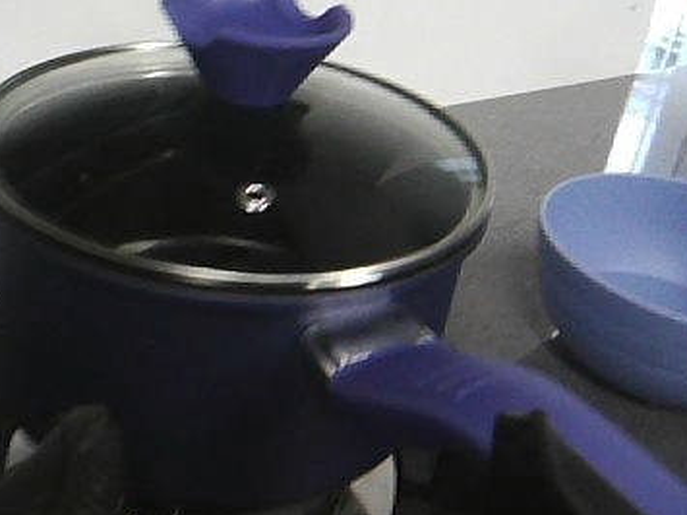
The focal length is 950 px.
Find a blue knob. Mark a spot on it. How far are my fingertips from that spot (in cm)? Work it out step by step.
Where the fingertips would meet: pixel (307, 477), depth ≈ 11.6 cm
Blue knob: pixel (256, 41), depth ≈ 27.4 cm
Ahead = object depth - fingertip depth = 27.4 - 11.6 = 15.8 cm
Right of the fingertips ≈ -1.5 cm
Down from the fingertips ≈ -8.0 cm
Straight-line distance = sqrt(ahead^2 + right^2 + down^2) = sqrt(15.8^2 + (-1.5)^2 + (-8.0)^2) = 17.8 cm
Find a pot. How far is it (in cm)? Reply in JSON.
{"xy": [196, 382], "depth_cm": 25.7}
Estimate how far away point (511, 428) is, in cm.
10.7
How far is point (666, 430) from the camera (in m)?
0.450
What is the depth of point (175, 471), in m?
0.274
